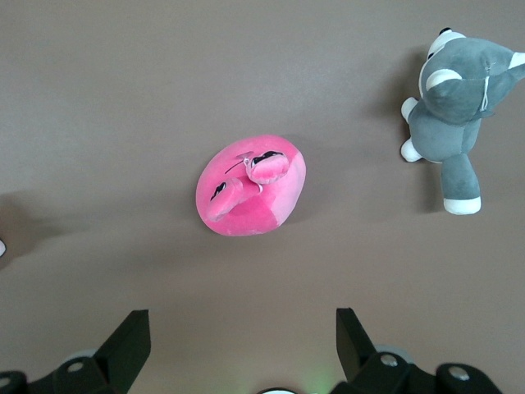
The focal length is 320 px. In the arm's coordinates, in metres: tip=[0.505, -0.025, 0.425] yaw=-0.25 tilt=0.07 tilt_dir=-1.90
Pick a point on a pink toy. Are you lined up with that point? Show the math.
Pink toy: at (250, 187)
Spot straight below the gripper: (255, 202)
Gap right in the picture ≈ -0.006 m
Gap up in the picture ≈ 0.023 m
Picture right, in the arm's axes = (cos(yaw), sin(yaw)) = (cos(-0.25), sin(-0.25)) = (0.969, -0.247)
Picture up, in the arm's axes = (-sin(yaw), cos(yaw)) = (0.247, 0.969)
Move = gap right × picture right + gap up × picture up = -0.006 × (0.969, -0.247) + 0.023 × (0.247, 0.969) = (0.000, 0.024) m
New position = tip + move = (0.505, -0.025) + (0.000, 0.024) = (0.505, -0.001) m
Distance to move = √(0.000² + 0.024²) = 0.024 m
Lined up (within 0.02 m)? 0.024 ≥ 0.02, so no
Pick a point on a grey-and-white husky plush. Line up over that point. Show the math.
Grey-and-white husky plush: at (455, 91)
Spot straight below the gripper: (255, 202)
Gap right in the picture ≈ 0.263 m
Gap up in the picture ≈ 0.146 m
Picture right, in the arm's axes = (cos(yaw), sin(yaw)) = (cos(-0.25), sin(-0.25)) = (0.969, -0.247)
Picture up, in the arm's axes = (-sin(yaw), cos(yaw)) = (0.247, 0.969)
Move = gap right × picture right + gap up × picture up = 0.263 × (0.969, -0.247) + 0.146 × (0.247, 0.969) = (0.291, 0.077) m
New position = tip + move = (0.505, -0.025) + (0.291, 0.077) = (0.796, 0.052) m
Distance to move = √(0.291² + 0.077²) = 0.301 m
Lined up before moving (within 0.02 m)? 0.301 ≥ 0.02, so no
